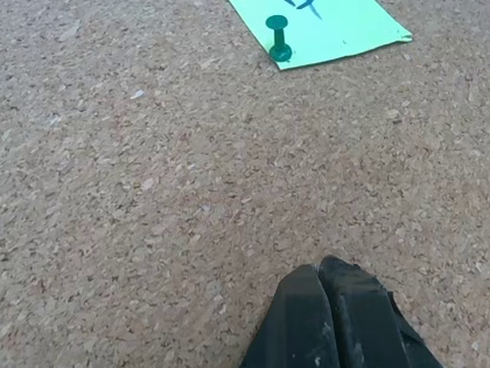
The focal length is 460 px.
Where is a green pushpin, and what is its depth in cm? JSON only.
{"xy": [278, 41], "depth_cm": 14.3}
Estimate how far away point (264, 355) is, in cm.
7.0
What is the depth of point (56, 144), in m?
0.124
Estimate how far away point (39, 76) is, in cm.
13.8
